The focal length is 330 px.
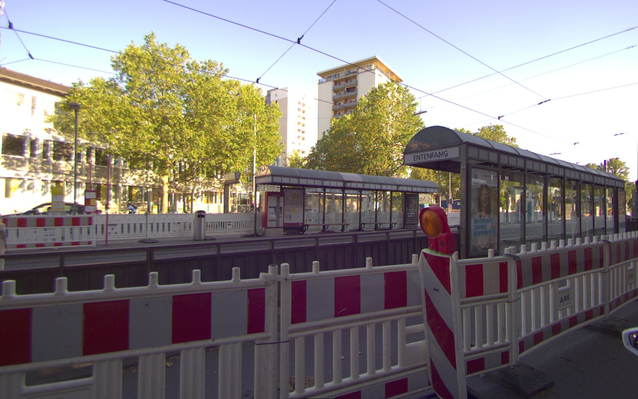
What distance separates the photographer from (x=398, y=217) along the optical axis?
21.5m

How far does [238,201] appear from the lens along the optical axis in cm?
5485

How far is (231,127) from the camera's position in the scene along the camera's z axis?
37.1 metres

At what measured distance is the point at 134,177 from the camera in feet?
128

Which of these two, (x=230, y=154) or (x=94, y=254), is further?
(x=230, y=154)

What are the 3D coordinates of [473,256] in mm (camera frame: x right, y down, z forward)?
(3264, 1138, 7048)

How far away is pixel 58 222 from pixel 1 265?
2231 mm

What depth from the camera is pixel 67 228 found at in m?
11.1

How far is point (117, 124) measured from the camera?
25941 millimetres

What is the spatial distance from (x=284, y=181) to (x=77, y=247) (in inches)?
483

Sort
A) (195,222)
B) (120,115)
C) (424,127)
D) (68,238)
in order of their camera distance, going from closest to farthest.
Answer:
(424,127) < (68,238) < (195,222) < (120,115)

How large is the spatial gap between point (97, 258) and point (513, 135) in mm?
75846

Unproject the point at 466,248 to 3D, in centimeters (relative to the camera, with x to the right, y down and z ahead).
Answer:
(301, 94, 680)

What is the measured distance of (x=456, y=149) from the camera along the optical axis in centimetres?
689

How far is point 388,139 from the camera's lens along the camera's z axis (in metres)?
42.9

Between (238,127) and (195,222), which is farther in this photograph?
(238,127)

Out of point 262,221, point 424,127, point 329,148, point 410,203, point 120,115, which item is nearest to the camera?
point 424,127

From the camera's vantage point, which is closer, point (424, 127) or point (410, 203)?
point (424, 127)

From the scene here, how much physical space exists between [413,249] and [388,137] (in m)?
39.1

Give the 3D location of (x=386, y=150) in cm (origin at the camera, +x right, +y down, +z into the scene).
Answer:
(969, -734, 4896)

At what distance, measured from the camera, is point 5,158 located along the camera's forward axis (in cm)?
2897

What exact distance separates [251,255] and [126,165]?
3595 centimetres

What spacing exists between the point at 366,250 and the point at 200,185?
4636 cm
